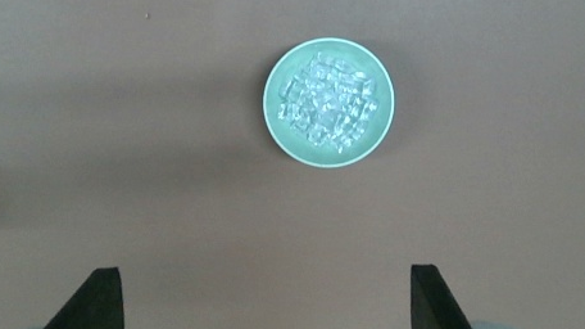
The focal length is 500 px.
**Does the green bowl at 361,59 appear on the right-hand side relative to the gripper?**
Yes.

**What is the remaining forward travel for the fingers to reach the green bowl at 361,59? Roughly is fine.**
The green bowl at 361,59 is 15 inches ahead.

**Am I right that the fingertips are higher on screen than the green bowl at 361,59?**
No.

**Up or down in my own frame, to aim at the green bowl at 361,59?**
Up, in the image.

